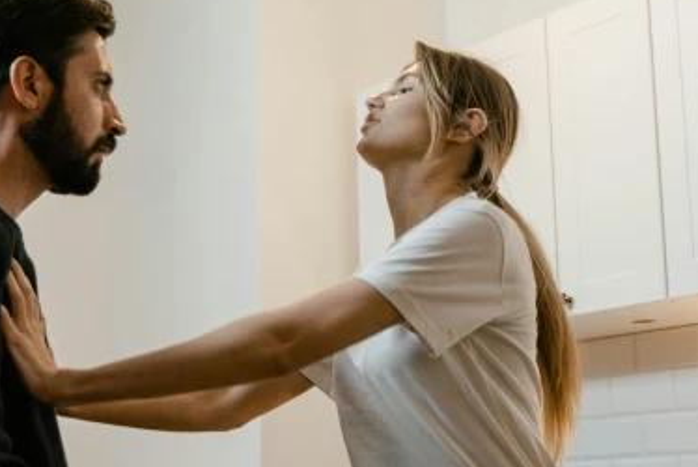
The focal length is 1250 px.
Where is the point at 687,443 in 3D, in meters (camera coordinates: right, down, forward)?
(0.80, 0.50, 2.90)

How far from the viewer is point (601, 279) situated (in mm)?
2756

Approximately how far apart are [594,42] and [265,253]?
1.01 meters

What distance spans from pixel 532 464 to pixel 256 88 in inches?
78.0

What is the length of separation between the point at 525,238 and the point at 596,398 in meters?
1.49

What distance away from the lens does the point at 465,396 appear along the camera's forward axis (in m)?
1.54

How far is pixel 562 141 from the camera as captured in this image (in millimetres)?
2890

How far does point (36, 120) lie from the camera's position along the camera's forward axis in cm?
136

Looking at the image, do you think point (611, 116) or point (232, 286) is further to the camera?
point (232, 286)

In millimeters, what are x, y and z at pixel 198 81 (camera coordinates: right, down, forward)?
(-429, -434, 3605)

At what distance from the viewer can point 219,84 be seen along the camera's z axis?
3.51 m

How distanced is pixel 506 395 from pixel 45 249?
2.53 meters

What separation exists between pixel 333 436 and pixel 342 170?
2.41ft

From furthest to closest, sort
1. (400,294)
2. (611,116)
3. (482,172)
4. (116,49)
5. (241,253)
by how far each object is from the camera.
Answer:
(116,49)
(241,253)
(611,116)
(482,172)
(400,294)

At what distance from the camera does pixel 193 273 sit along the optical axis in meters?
3.51

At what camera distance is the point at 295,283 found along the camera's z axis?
10.8ft

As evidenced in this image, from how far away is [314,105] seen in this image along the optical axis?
3456mm

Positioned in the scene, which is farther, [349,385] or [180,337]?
[180,337]

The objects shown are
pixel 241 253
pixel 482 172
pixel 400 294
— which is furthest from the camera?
pixel 241 253

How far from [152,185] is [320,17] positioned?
72 centimetres

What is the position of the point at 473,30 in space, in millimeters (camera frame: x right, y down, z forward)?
(372, -605, 3742)

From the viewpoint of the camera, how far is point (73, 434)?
379 cm

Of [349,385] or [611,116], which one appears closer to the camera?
[349,385]
